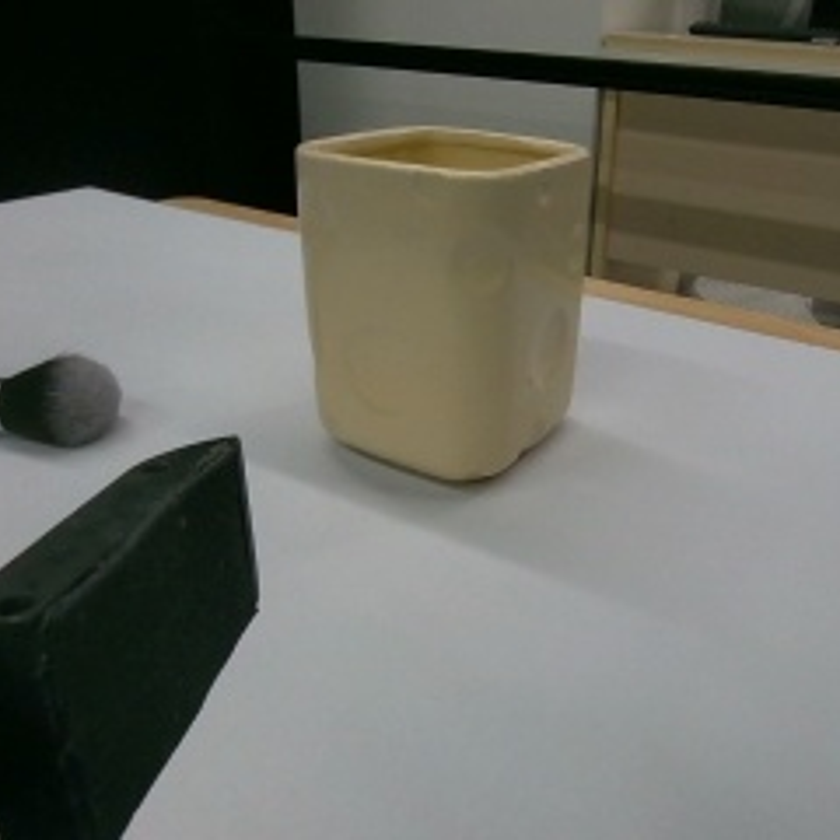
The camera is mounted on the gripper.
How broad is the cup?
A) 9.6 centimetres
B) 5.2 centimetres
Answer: A) 9.6 centimetres
